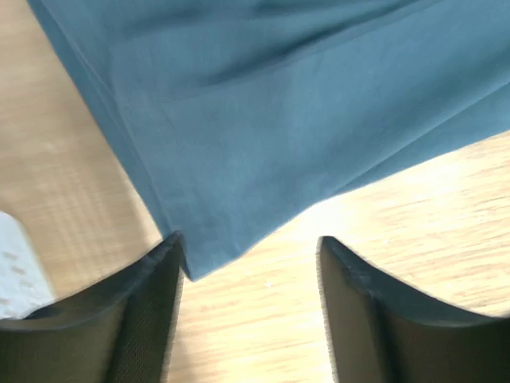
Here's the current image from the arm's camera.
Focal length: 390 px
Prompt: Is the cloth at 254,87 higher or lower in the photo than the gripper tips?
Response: higher

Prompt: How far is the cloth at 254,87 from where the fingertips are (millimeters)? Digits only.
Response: 97

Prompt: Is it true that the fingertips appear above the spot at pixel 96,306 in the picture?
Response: yes

